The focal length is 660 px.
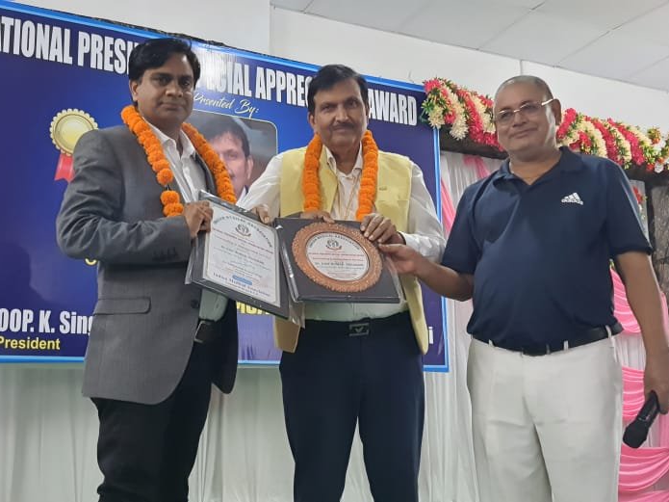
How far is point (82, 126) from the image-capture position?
3.19 meters

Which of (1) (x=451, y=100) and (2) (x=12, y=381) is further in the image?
(1) (x=451, y=100)

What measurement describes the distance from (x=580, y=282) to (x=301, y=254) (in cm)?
76

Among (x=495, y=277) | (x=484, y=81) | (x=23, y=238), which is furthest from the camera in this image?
(x=484, y=81)

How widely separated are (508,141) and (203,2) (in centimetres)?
248

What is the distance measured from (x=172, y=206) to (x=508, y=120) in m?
1.04

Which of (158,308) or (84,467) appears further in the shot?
(84,467)

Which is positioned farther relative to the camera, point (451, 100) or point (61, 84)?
point (451, 100)

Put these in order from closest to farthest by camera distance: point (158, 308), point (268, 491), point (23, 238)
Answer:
point (158, 308), point (23, 238), point (268, 491)

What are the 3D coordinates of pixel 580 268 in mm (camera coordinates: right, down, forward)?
(663, 47, 1836)

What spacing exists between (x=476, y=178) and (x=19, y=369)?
334 cm

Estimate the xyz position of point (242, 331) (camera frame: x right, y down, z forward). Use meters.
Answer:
(-0.49, 0.43, 3.44)

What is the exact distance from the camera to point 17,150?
9.92 ft

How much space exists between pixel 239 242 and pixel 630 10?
4.16 m

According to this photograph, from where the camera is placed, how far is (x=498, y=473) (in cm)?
180

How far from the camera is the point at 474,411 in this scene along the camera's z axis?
190 cm

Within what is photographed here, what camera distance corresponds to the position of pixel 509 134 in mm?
2005

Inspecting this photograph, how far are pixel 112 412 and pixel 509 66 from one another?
4620 millimetres

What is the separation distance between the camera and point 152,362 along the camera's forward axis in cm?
143

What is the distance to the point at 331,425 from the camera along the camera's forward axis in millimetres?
1719

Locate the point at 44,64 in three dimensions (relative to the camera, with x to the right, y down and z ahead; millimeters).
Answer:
(-1423, -917, 3135)

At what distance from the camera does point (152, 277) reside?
59.5 inches

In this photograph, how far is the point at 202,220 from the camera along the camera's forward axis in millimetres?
1512
